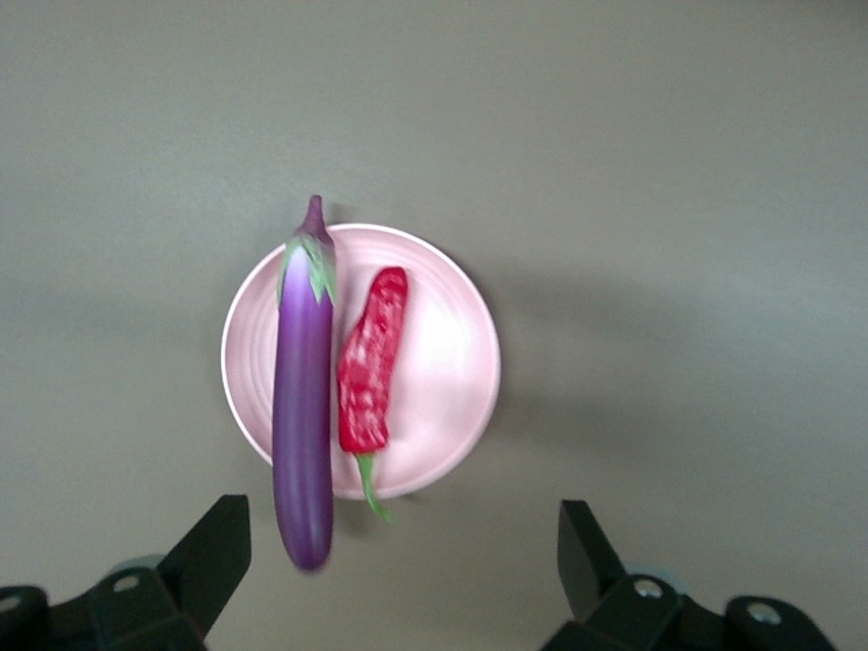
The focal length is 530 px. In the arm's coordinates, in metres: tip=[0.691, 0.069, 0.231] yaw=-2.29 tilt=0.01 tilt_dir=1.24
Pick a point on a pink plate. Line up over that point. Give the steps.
Pink plate: at (448, 369)
Where the gripper would land: (428, 386)
Gap right in the image ≈ 0.014 m
Gap up in the image ≈ 0.013 m
Image right, in the arm's axes = (cos(yaw), sin(yaw)) = (cos(-2.29), sin(-2.29)) = (-0.659, -0.752)
Image up, in the arm's axes = (-sin(yaw), cos(yaw)) = (0.752, -0.659)
Move = gap right · image right + gap up · image up = 0.014 · (-0.659, -0.752) + 0.013 · (0.752, -0.659) = (0.001, -0.019) m
Target = tip + move = (0.691, 0.069) + (0.001, -0.019) = (0.692, 0.050) m
Length of the move = √(0.001² + (-0.019)²) = 0.019 m
Lined up before moving (within 0.02 m)? 0.019 < 0.02, so yes
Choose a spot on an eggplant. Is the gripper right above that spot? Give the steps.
Eggplant: at (308, 271)
Where the gripper would land: (428, 386)
Gap right in the image ≈ -0.074 m
Gap up in the image ≈ 0.084 m
Image right, in the arm's axes = (cos(yaw), sin(yaw)) = (cos(-2.29), sin(-2.29)) = (-0.659, -0.752)
Image up, in the arm's axes = (-sin(yaw), cos(yaw)) = (0.752, -0.659)
Move = gap right · image right + gap up · image up = -0.074 · (-0.659, -0.752) + 0.084 · (0.752, -0.659) = (0.112, 0.000) m
Target = tip + move = (0.691, 0.069) + (0.112, 0.000) = (0.803, 0.069) m
Length of the move = √(0.112² + 0.000²) = 0.112 m
Lined up (within 0.02 m)? 0.112 ≥ 0.02, so no
